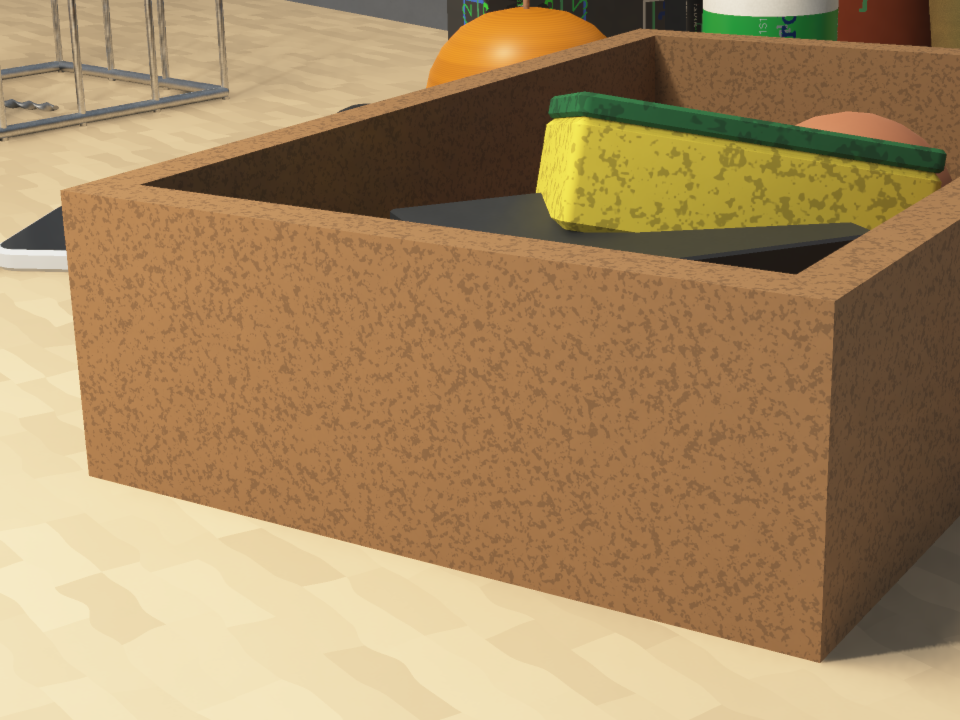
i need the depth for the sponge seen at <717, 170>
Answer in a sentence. From the viewpoint of this photo, the sponge seen at <717, 170> is 0.443 m away.
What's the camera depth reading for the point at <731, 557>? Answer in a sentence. Looking through the camera, the point at <731, 557> is about 0.360 m away.
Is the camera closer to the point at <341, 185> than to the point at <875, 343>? No
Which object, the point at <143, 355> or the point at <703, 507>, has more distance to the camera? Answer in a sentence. Given the point at <143, 355> and the point at <703, 507>, the farther one from the lens is the point at <143, 355>.
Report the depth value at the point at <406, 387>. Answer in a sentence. The distance between the lens and the point at <406, 387> is 0.393 m.
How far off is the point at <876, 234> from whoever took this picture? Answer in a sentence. From the lens, the point at <876, 234> is about 0.377 m away.
